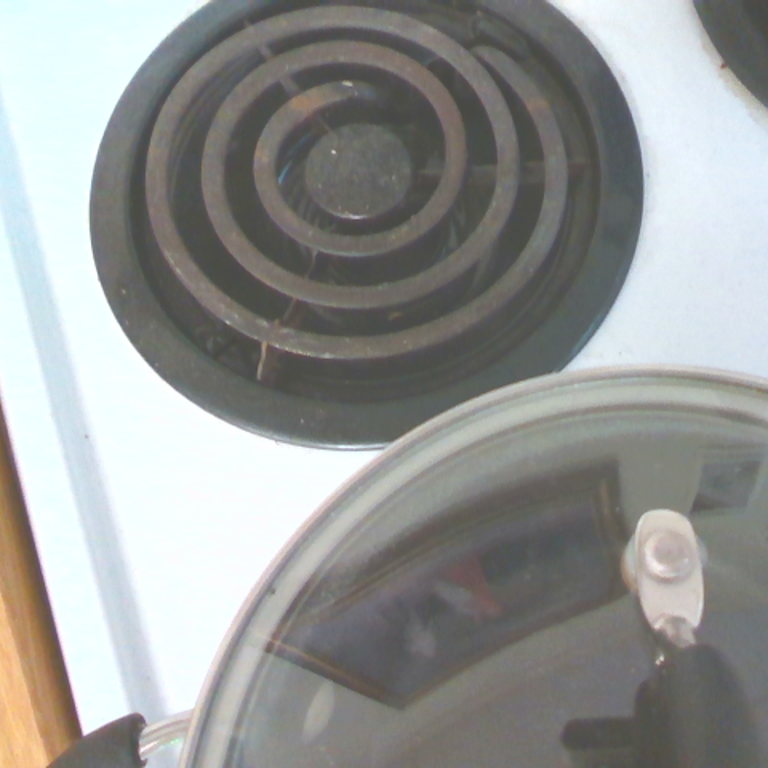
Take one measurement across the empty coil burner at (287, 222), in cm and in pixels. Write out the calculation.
Actual size: about 17.7 cm
Edges: (93, 222), (639, 222)
Apparent size = 639 - 93 = 546 px
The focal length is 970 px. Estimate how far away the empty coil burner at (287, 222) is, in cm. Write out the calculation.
Depth = focal length * actual size / apparent size = 970 * 17.7 / 546 = 31.4 cm
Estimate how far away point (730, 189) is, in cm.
32.6
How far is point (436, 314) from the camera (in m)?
0.310
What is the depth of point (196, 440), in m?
0.305
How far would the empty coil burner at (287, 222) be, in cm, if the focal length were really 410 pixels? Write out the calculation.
Depth = focal length * actual size / apparent size = 410 * 17.7 / 546 = 13.3 cm
